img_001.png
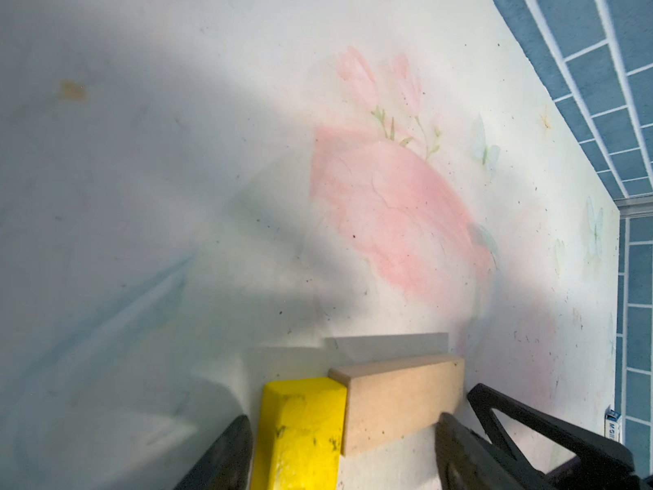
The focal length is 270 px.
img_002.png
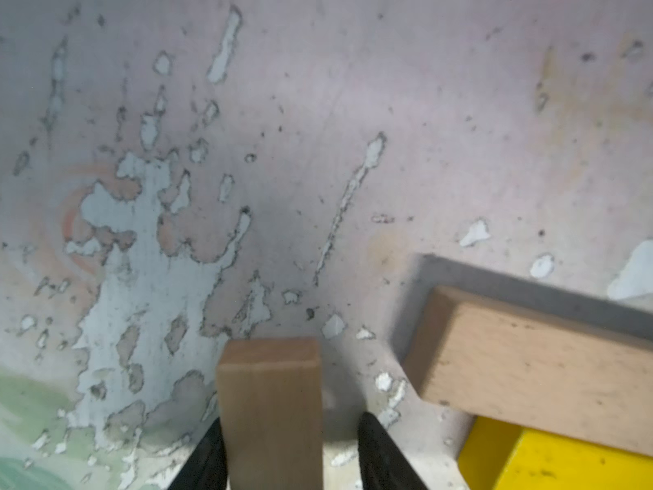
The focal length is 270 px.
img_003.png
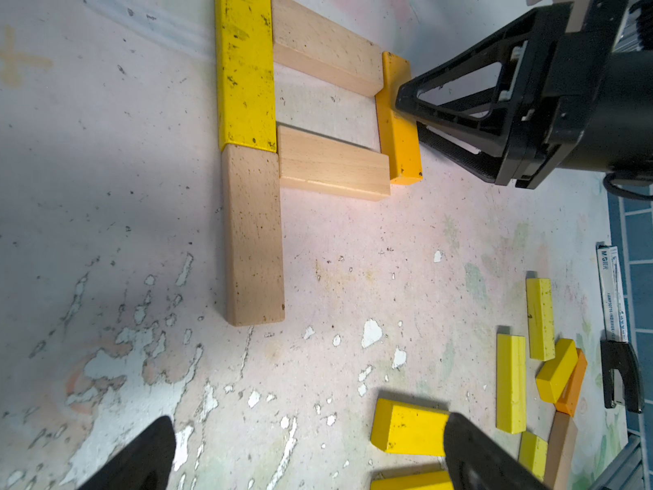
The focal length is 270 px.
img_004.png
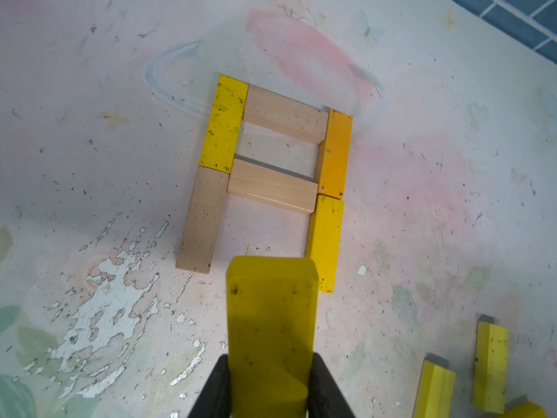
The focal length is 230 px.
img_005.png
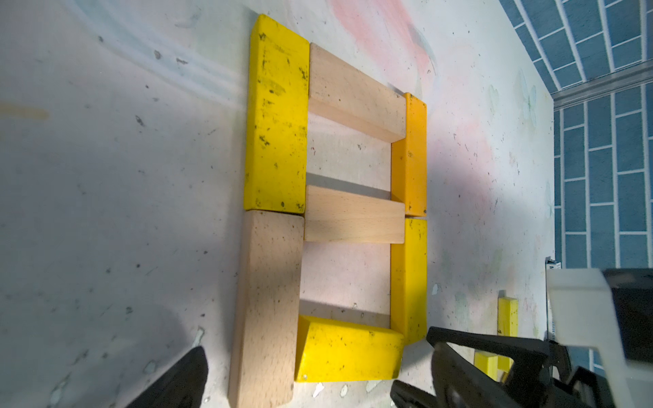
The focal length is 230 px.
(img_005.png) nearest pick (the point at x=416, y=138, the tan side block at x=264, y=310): the tan side block at x=264, y=310
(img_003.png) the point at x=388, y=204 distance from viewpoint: 22.3 centimetres
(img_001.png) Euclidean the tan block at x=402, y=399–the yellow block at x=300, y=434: 5.4 centimetres
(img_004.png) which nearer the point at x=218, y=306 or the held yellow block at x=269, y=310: the held yellow block at x=269, y=310
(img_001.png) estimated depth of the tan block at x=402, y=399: 12.3 centimetres
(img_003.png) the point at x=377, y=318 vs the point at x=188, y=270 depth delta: 6.9 centimetres
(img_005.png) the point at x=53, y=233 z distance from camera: 8.0 centimetres
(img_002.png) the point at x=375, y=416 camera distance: 9.1 centimetres
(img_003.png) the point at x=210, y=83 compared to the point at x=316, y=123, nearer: the point at x=210, y=83
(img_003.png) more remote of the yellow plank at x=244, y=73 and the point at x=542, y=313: the point at x=542, y=313
